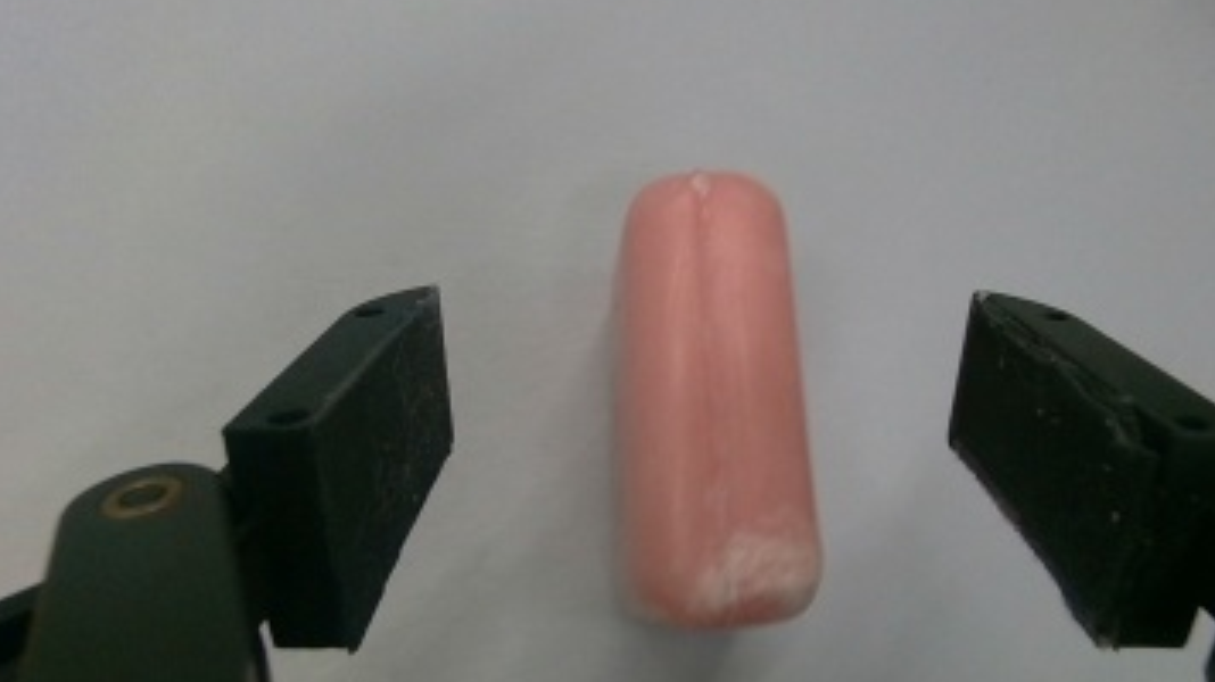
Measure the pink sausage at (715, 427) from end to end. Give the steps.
Physical size ~ 7.5 cm
Opposite edges: (707, 171), (722, 624)
Size in the image = sqrt((722 - 707)**2 + (624 - 171)**2) = 453 px
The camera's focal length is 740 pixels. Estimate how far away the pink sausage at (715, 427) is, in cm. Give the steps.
Depth = focal length * physical size / size in the image = 740 * 7.5 / 453 = 12.3 cm
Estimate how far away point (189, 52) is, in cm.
18.6
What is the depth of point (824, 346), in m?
0.177
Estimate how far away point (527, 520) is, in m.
0.157
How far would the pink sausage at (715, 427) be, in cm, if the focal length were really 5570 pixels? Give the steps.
Depth = focal length * physical size / size in the image = 5570 * 7.5 / 453 = 92.2 cm
